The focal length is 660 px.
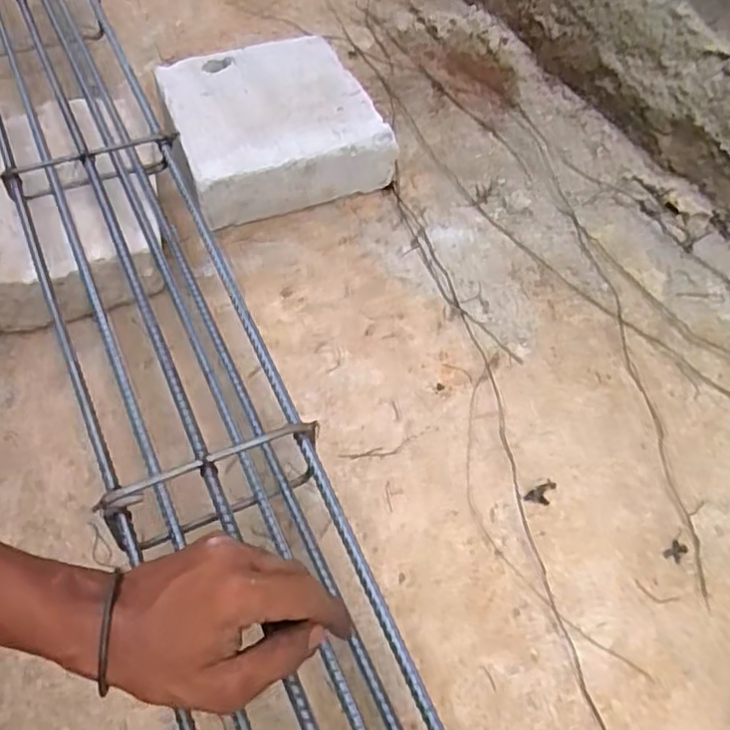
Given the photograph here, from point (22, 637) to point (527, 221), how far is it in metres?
0.60

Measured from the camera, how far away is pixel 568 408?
2.035 feet

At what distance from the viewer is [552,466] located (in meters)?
0.59

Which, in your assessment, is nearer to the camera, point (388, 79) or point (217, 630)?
point (217, 630)

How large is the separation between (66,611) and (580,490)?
41.6 cm

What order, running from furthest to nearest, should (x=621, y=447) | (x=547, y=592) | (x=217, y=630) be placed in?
(x=621, y=447) → (x=547, y=592) → (x=217, y=630)

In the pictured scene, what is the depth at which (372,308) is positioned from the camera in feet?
2.11

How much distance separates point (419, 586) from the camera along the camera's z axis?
1.725ft

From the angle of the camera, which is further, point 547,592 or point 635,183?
point 635,183

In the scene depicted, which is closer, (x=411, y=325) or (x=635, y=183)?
(x=411, y=325)

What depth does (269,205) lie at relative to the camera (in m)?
0.66

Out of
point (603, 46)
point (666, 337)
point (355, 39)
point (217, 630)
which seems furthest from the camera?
point (355, 39)

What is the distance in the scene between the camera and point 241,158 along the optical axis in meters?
0.61

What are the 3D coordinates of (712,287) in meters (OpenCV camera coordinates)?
(0.341, -0.082, 0.714)

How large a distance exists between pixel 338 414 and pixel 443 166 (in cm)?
33.5

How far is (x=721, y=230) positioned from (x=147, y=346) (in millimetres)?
603

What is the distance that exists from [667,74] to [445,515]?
0.51 m

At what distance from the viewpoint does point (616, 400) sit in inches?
24.98

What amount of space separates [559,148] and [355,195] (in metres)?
0.25

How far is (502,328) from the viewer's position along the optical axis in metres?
0.65

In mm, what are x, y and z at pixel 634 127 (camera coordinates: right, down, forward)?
(300, -271, 774)

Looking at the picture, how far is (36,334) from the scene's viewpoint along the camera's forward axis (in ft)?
1.88

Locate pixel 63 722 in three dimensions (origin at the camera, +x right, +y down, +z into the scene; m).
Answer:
(-0.204, 0.239, 0.440)
